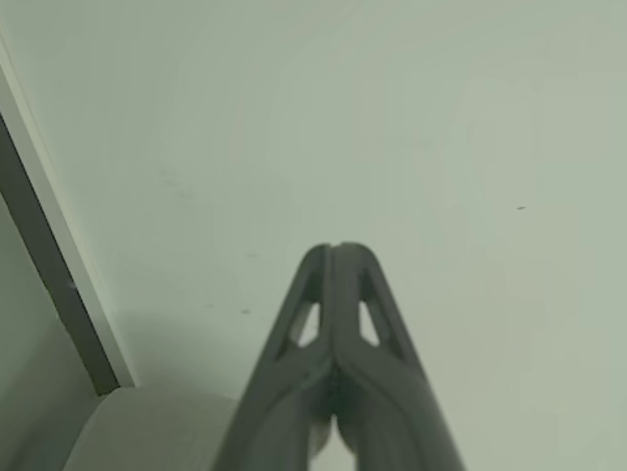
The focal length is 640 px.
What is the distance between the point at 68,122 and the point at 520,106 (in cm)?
45.4

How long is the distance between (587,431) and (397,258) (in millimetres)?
347

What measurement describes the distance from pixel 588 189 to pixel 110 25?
0.505 m

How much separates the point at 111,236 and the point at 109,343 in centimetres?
16.9

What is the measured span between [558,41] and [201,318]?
505 millimetres

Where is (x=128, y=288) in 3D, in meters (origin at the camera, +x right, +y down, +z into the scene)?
(-0.221, 0.064, 0.765)

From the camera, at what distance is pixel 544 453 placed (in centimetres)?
81.1

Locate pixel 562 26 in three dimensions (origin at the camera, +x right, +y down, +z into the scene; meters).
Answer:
(0.229, -0.191, 0.572)

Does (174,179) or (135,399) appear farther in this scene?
(135,399)

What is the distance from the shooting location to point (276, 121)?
63.8 centimetres

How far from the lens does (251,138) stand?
2.129ft

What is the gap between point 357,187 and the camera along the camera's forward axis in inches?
26.57

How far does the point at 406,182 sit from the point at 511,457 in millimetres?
411

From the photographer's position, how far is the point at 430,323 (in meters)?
0.762

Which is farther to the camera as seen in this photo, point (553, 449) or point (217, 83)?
point (553, 449)

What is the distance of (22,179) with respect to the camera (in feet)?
2.262

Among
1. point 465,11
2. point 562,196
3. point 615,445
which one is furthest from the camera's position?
point 615,445

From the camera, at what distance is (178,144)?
2.159 feet

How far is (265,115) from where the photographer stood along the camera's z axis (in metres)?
0.635

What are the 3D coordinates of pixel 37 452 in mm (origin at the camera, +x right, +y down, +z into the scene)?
(-338, 266, 772)

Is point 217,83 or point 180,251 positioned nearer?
point 217,83

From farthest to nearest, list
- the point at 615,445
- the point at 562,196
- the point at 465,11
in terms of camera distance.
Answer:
the point at 615,445
the point at 562,196
the point at 465,11

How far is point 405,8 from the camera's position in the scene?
572mm
